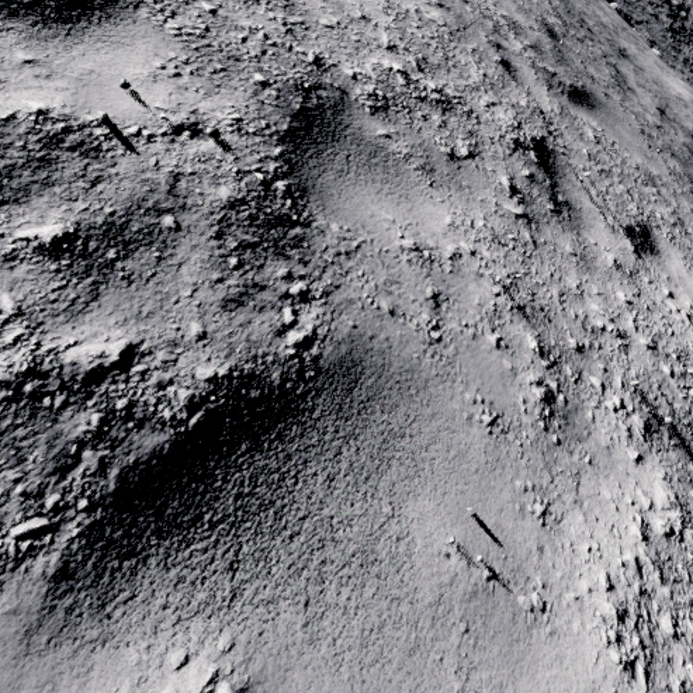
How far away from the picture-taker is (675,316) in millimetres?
3321

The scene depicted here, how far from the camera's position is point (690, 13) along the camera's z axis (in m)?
49.0

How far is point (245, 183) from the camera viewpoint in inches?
70.6

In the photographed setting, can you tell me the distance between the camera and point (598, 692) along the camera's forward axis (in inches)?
55.5

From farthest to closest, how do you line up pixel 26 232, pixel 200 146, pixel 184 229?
pixel 200 146 → pixel 184 229 → pixel 26 232

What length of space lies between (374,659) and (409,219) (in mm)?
1835

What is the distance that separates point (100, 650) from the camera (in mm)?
856

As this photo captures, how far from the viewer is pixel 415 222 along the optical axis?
2279mm

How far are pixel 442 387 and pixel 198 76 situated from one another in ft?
5.58

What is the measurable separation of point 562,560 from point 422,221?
5.22ft

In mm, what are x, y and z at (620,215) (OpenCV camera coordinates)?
(2188, -1040, 3935)

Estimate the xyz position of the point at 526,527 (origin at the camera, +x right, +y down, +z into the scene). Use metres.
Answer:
(0.63, 0.65, 1.63)

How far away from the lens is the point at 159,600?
3.12 ft

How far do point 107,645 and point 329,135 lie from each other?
2215mm

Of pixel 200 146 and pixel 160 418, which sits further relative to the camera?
pixel 200 146

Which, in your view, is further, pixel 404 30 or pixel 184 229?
pixel 404 30

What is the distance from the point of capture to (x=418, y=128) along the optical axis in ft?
9.28

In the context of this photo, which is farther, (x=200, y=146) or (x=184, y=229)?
(x=200, y=146)

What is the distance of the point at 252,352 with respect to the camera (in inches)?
55.5

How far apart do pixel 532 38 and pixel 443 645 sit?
6.49 meters

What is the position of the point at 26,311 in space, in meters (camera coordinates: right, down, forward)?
(-0.85, -0.09, 1.13)

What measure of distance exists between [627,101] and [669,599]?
282 inches

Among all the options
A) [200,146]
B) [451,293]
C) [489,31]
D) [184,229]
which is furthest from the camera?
[489,31]
